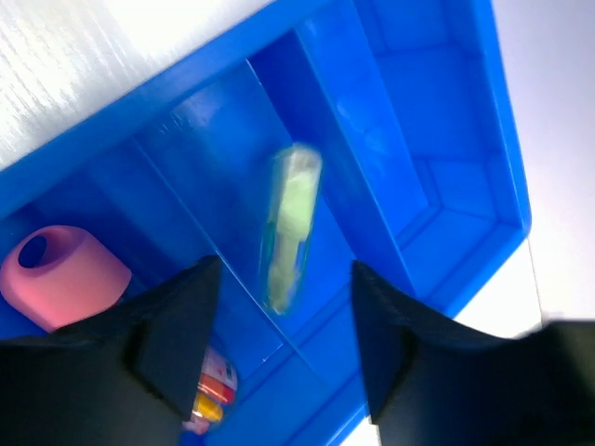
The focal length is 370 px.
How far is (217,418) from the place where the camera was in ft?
0.639

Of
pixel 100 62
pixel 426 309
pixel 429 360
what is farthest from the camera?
pixel 100 62

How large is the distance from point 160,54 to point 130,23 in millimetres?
18

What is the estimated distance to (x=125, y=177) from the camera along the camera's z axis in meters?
0.185

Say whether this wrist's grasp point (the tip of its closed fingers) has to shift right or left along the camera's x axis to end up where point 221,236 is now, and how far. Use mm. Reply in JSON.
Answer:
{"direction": "left", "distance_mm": 39}

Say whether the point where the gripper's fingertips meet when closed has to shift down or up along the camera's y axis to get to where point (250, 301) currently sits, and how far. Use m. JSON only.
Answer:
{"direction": "down", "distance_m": 0.033}

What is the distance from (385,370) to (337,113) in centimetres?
12.4

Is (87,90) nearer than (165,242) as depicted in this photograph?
Yes

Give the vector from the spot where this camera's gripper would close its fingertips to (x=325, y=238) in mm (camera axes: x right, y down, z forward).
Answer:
(26, -8, 109)

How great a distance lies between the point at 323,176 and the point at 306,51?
0.084 metres

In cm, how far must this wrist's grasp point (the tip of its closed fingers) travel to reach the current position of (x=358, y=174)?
7.3

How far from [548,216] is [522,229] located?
0.212m

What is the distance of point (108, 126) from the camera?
10.7 centimetres

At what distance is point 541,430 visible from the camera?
0.037 metres

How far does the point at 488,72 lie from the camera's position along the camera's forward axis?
0.188 metres

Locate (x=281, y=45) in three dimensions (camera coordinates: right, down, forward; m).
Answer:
(-0.008, -0.084, 0.167)

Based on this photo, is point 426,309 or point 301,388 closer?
point 426,309

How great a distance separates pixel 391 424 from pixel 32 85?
193 millimetres

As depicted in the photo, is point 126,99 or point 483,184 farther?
point 483,184

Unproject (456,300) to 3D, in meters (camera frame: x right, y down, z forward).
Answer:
(0.098, 0.046, 0.224)

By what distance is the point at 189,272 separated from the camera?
12.3 centimetres

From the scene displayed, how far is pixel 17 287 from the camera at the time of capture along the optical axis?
14.0 centimetres

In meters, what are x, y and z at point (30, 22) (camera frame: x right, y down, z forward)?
(-0.115, -0.088, 0.156)

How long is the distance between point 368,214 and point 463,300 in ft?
0.270

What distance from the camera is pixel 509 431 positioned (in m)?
0.043

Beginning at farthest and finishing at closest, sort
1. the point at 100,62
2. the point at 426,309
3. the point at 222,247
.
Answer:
the point at 222,247 > the point at 100,62 > the point at 426,309

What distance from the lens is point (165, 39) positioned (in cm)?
18.2
